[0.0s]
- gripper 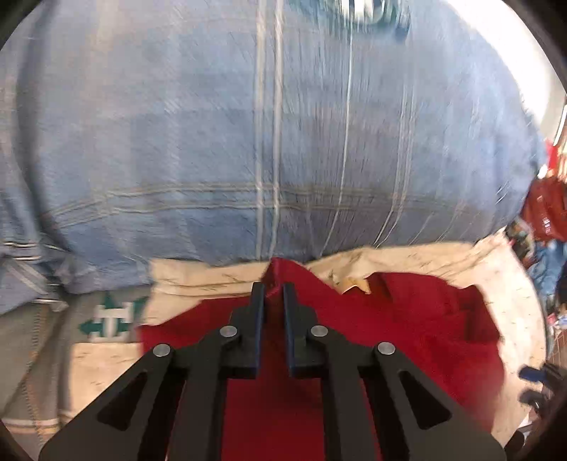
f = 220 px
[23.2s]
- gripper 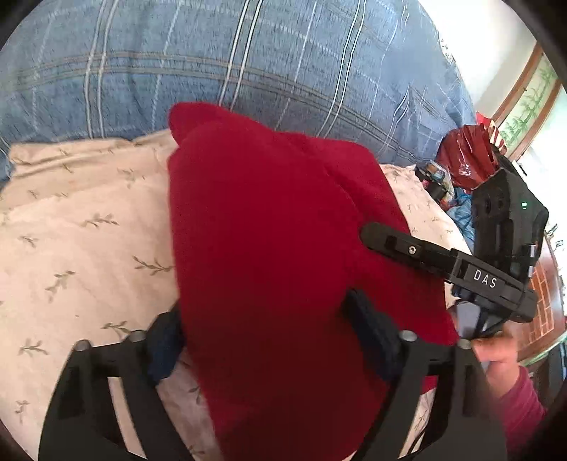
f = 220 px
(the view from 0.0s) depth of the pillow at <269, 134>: 17 centimetres
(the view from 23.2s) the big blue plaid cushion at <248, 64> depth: 18 centimetres
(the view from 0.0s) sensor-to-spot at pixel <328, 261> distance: 24 centimetres
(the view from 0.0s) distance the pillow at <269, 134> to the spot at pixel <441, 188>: 26 centimetres
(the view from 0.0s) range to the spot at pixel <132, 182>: 16 centimetres
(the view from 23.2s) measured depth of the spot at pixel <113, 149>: 17 centimetres
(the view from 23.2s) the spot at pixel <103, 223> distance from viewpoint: 12 centimetres
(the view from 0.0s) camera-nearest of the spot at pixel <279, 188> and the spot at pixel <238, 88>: The spot at pixel <238, 88>
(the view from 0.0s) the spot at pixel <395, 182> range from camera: 22 centimetres
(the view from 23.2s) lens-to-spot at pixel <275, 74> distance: 20 centimetres
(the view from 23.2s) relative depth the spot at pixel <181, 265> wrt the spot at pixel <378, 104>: -19 centimetres
